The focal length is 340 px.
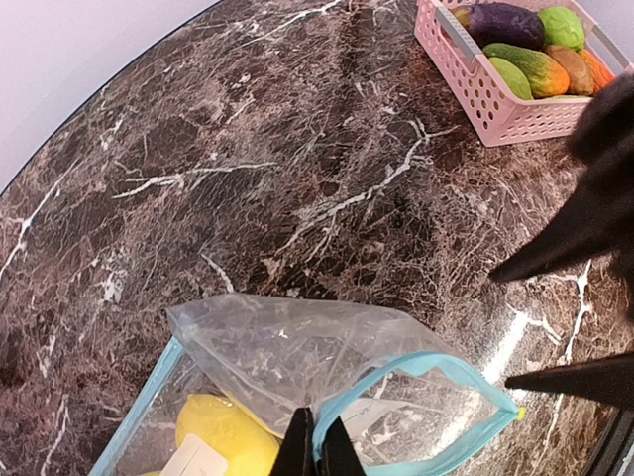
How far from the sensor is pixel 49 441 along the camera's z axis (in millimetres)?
220

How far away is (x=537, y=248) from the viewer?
0.105 m

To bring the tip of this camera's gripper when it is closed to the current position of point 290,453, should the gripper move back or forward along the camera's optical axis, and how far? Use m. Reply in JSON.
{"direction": "back", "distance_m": 0.026}

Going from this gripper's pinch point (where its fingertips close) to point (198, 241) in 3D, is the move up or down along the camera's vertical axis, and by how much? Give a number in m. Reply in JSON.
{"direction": "up", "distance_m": 0.052}

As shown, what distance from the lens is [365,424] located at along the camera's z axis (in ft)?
0.753

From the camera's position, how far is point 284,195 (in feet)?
0.978

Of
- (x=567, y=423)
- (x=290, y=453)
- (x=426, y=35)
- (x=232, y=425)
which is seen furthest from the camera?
(x=426, y=35)

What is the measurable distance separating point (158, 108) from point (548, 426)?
51.2 cm

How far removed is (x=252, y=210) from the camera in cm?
29.4

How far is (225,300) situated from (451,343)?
186 millimetres

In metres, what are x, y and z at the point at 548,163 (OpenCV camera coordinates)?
(0.265, -0.084, 0.305)

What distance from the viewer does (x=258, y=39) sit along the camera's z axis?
378 millimetres

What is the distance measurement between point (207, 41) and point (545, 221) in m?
0.454

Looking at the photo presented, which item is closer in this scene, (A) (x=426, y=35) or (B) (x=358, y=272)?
(B) (x=358, y=272)

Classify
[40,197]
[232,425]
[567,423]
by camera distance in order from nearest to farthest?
[232,425], [567,423], [40,197]

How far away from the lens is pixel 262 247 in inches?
11.10

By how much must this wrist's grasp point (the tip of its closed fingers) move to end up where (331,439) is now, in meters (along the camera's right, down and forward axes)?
(0.003, -0.006, -0.021)

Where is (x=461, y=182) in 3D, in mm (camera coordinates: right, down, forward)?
(145, -54, 298)

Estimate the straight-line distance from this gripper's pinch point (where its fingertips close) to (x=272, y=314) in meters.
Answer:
0.166

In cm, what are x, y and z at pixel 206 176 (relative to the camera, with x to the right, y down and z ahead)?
(-9.6, -6.0, 30.8)

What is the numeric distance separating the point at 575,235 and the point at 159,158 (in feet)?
1.122

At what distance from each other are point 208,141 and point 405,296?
0.237 meters

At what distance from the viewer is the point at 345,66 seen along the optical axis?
13.94 inches

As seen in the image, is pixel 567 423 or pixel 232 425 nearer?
pixel 232 425

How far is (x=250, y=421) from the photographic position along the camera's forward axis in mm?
196

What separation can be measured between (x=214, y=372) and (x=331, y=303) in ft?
0.340

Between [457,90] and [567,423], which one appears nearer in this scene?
[567,423]
